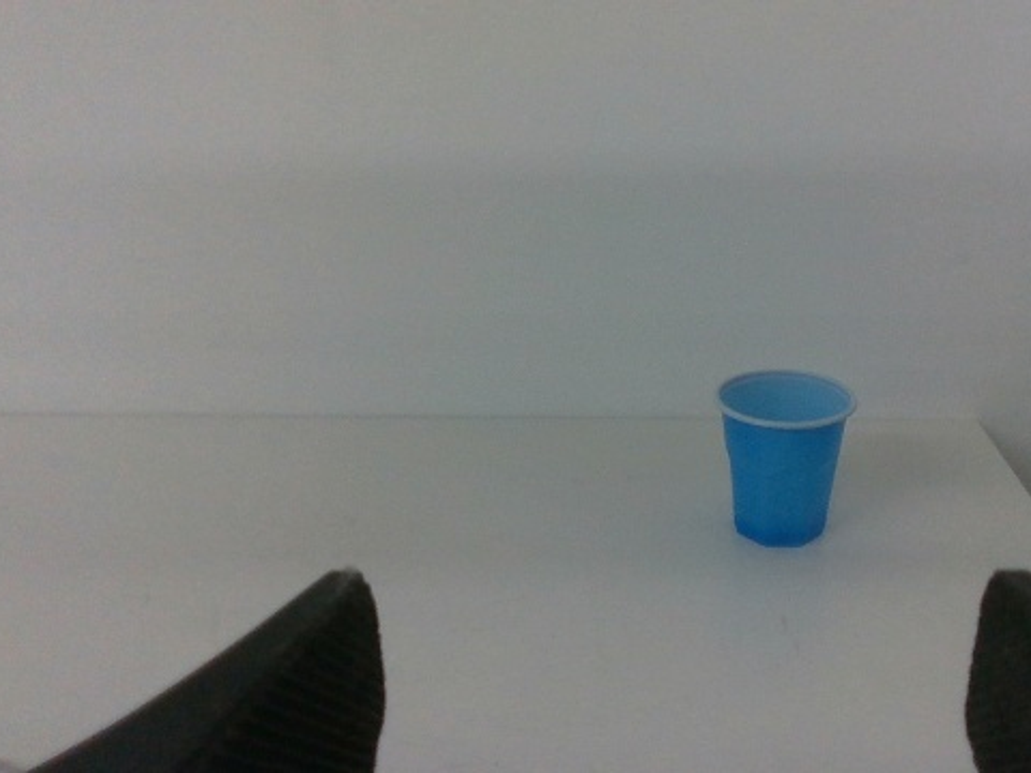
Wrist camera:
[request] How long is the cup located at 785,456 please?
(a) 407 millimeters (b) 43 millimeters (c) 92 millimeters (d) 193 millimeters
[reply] (c)
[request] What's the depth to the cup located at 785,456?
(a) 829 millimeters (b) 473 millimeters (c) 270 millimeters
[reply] (b)
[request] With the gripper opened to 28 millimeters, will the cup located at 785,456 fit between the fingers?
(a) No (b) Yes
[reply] (a)
